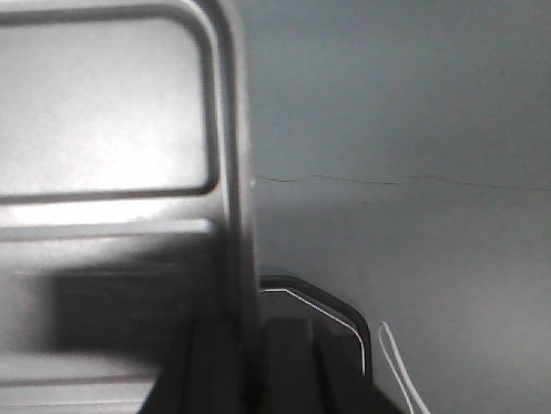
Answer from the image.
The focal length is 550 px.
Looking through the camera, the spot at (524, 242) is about 101.9 cm away.
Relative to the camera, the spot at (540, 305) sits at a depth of 102.8 cm.
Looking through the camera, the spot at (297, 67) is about 94.7 cm away.
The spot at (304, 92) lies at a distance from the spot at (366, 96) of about 10.8 cm.
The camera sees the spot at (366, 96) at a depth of 96.4 cm.
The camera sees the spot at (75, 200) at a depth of 11.6 cm.
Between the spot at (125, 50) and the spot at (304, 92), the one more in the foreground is the spot at (125, 50).
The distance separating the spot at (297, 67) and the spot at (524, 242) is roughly 51.4 cm.
